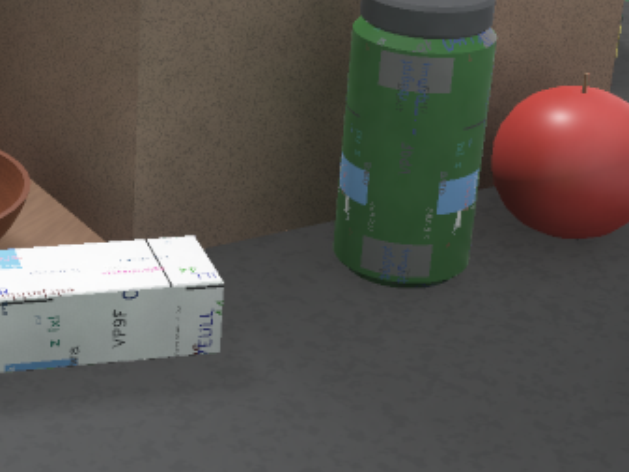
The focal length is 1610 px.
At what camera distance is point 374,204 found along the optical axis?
0.755m

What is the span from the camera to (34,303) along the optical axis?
66.2 centimetres

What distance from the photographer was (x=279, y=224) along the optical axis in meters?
0.815

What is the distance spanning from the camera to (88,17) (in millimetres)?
762

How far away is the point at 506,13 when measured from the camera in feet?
2.780

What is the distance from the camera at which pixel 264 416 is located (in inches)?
25.92

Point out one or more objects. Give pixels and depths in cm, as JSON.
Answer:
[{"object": "jar", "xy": [415, 127], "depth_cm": 73.4}]
